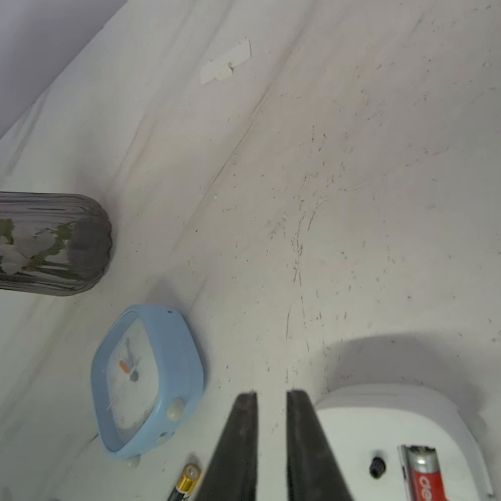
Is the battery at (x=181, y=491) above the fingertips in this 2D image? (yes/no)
No.

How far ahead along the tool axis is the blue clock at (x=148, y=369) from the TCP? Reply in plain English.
About 12.3 cm along the axis.

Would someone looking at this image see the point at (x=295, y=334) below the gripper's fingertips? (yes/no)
No.

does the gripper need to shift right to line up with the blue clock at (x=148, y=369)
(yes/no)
no

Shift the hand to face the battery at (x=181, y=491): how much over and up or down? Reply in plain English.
Move the gripper 6.7 cm to the left and 19.9 cm down.

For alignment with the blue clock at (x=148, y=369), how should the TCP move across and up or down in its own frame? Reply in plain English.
To line the gripper up with the blue clock at (x=148, y=369) in its own frame, it should move 9.5 cm to the left and 12.9 cm down.

